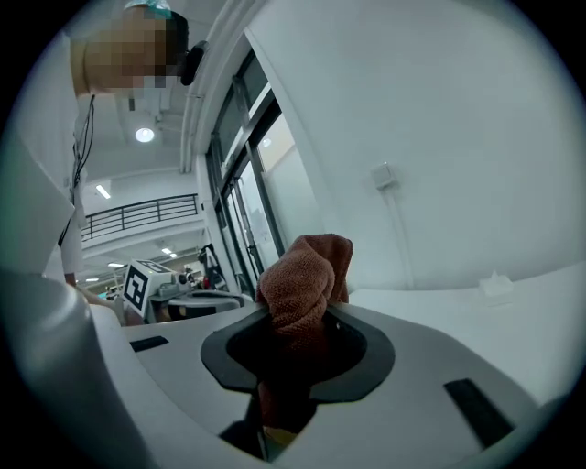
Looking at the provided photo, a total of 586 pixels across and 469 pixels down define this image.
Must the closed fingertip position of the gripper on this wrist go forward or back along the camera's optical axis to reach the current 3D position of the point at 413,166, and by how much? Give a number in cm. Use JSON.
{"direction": "forward", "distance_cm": 31.3}

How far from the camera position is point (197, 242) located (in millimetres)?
3865

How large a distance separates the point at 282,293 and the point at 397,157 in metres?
0.662

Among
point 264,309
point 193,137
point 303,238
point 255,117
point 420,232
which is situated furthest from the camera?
point 193,137

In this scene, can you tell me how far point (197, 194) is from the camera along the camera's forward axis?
4.200m

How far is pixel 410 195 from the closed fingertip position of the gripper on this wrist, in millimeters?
615

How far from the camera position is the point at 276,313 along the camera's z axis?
7.8cm

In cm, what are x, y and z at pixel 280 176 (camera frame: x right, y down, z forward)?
(-18.9, -64.8, 151.9)

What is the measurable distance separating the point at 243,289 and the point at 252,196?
2.316m

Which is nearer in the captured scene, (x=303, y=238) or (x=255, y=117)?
(x=303, y=238)

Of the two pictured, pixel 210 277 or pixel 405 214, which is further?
pixel 210 277

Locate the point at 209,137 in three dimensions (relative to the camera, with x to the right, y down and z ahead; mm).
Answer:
(-2648, -2860, 3281)

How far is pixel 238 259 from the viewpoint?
2723 mm

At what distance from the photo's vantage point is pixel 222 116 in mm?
2720

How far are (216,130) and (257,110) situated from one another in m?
2.871

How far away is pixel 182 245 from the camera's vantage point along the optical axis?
3.625 meters

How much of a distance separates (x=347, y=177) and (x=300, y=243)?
0.654m

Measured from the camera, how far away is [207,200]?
3551mm

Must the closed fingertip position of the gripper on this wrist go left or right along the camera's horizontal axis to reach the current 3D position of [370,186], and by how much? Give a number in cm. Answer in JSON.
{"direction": "right", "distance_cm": 34.1}

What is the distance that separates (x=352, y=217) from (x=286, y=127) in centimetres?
130.3

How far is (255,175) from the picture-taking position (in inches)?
67.78

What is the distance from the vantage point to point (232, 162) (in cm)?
213.5

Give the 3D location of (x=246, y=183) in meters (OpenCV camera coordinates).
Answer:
(-0.809, -0.789, 2.085)

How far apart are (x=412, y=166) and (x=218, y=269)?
12.267 ft

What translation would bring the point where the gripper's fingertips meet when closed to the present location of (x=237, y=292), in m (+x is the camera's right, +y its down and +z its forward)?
(-1.495, 1.461, 3.077)

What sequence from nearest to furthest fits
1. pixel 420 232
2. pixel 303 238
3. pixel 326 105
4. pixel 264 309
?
pixel 264 309 < pixel 303 238 < pixel 420 232 < pixel 326 105

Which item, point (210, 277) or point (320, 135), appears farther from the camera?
point (210, 277)
